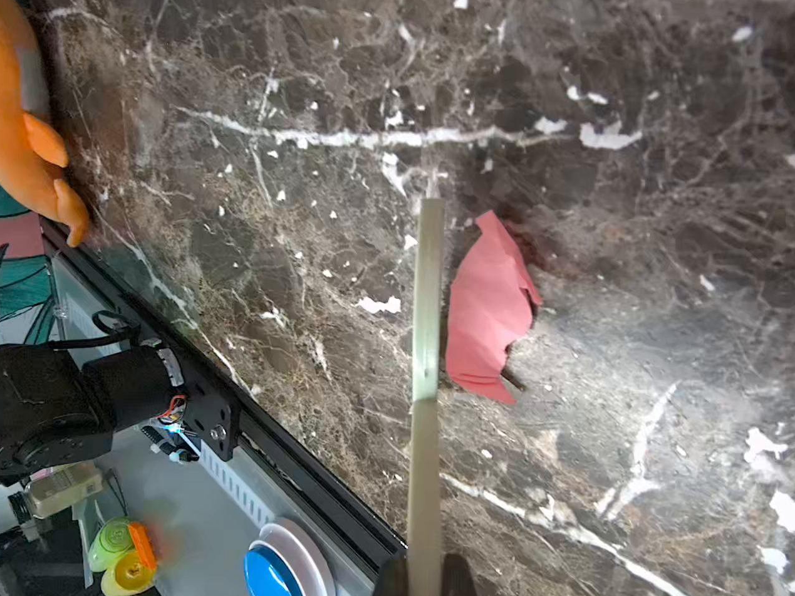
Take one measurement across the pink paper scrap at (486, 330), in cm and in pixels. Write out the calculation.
Actual size ≈ 7.3 cm
Edge pixels: (471, 391), (510, 235)
Size in the image = √((510 - 471)² + (391 - 235)²) = 161 px
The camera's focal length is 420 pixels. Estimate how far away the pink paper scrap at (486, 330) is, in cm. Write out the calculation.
Depth = focal length · actual size / size in the image = 420 · 7.3 / 161 = 19.0 cm
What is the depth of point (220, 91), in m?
0.27
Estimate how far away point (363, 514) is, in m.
0.30
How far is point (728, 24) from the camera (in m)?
0.13
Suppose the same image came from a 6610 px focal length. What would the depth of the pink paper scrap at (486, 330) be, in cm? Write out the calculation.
Depth = focal length · actual size / size in the image = 6610 · 7.3 / 161 = 299.7 cm
